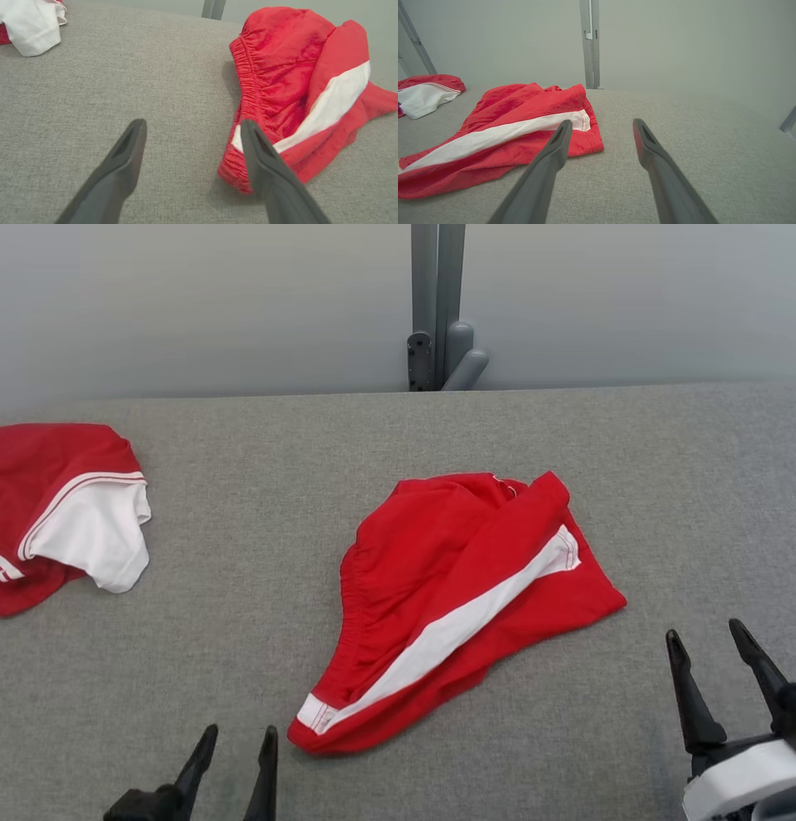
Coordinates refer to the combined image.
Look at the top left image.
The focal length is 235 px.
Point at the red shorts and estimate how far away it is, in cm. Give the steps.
Position in the image: (296, 92)
Endpoints: (239, 35), (335, 157)
Size in the image = sqrt((335 - 239)^2 + (157 - 35)^2) = 155 px
Physical size: about 14.9 cm
Distance from the camera = focal length * physical size / size in the image = 235 * 14.9 / 155 = 22.6 cm
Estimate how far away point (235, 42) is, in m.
0.251
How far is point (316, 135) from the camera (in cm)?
16.8
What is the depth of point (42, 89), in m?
0.209
